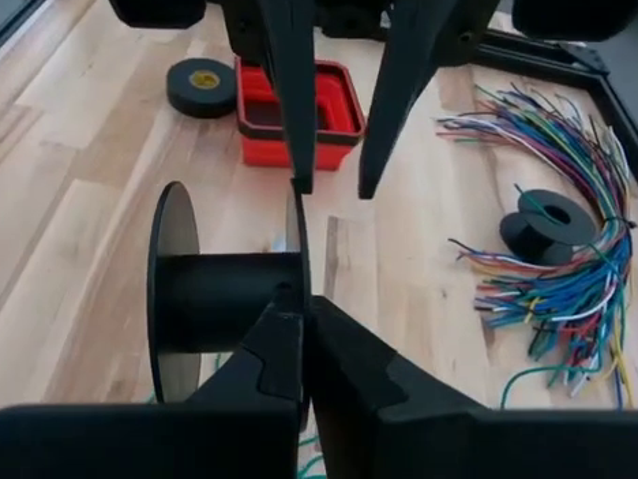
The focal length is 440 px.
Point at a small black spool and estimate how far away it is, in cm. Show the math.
Location: (540, 238)
Edge pixels: (524, 260), (571, 199)
Apparent span = sqrt((571 - 524)**2 + (260 - 199)**2) = 77 px
Actual span ~ 7.2 cm
Distance = focal length * actual span / apparent span = 440 * 7.2 / 77 = 41.1 cm
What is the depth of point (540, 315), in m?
0.349
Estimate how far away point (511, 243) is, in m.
0.404
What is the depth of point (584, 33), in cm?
15.4
